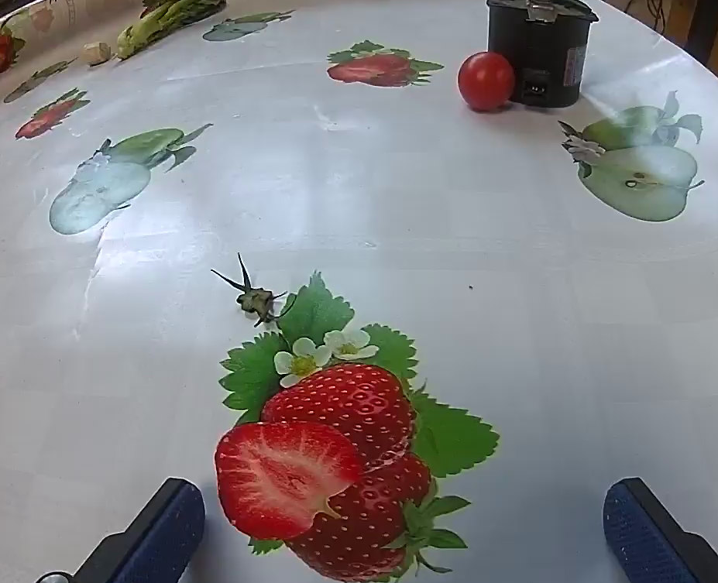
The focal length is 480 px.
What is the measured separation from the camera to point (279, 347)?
0.468 ft

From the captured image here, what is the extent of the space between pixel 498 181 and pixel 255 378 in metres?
0.130

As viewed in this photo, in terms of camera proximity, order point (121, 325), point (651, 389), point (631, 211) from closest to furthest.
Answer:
1. point (651, 389)
2. point (121, 325)
3. point (631, 211)

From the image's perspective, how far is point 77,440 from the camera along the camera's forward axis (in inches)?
4.94

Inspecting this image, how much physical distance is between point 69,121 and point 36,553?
309mm

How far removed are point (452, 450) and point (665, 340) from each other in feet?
0.272

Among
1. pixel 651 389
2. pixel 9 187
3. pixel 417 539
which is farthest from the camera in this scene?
pixel 9 187

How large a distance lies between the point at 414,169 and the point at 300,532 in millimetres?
154

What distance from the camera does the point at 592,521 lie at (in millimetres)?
99

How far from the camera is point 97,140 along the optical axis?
262 mm

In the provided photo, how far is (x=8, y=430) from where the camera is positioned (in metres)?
0.129

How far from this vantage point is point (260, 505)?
11.0 cm

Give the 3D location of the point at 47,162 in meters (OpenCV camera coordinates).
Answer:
(-0.202, -0.089, 0.254)

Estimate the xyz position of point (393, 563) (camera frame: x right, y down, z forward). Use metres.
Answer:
(0.007, 0.063, 0.098)

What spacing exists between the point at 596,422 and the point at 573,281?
55mm

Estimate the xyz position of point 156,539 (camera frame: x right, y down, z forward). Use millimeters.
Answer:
(-43, 49, 81)

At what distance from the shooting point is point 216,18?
0.431 meters

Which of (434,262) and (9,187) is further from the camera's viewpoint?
(9,187)

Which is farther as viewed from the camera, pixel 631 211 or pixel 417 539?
pixel 631 211

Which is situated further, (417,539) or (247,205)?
(247,205)

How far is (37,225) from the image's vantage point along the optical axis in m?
0.207

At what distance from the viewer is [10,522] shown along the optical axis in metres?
0.107

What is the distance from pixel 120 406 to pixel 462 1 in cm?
47.2
